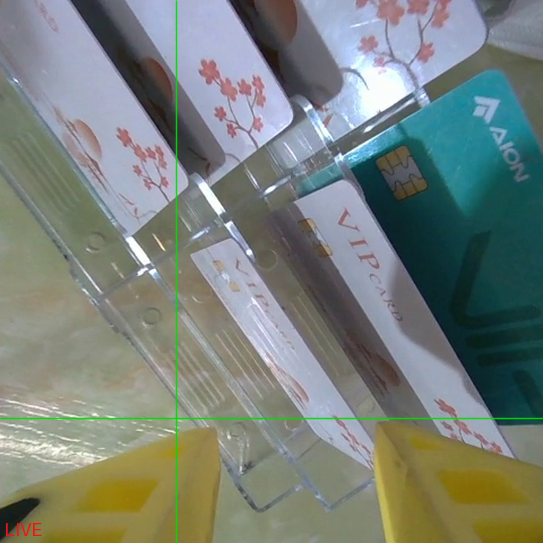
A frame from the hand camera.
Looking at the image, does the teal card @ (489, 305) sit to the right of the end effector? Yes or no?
yes
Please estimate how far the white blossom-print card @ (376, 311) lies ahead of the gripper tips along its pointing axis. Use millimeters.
28
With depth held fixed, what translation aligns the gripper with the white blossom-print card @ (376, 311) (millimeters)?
20 to the right, 17 up
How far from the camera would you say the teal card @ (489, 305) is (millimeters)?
104
